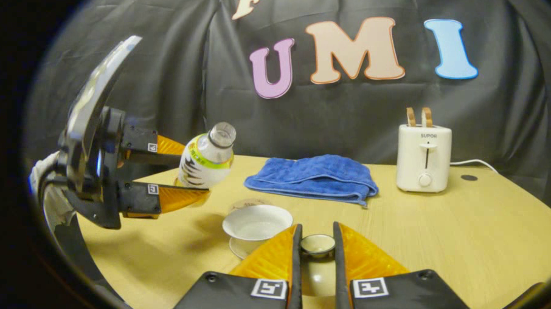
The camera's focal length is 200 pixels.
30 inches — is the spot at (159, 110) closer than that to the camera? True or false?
false

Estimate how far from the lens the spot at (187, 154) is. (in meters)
approx. 0.235 meters

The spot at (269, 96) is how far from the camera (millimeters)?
approx. 910 millimeters

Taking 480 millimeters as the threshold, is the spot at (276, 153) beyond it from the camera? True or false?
true

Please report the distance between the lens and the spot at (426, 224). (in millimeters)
approx. 232 millimeters

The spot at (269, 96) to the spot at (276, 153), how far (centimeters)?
approx. 31.7 centimeters

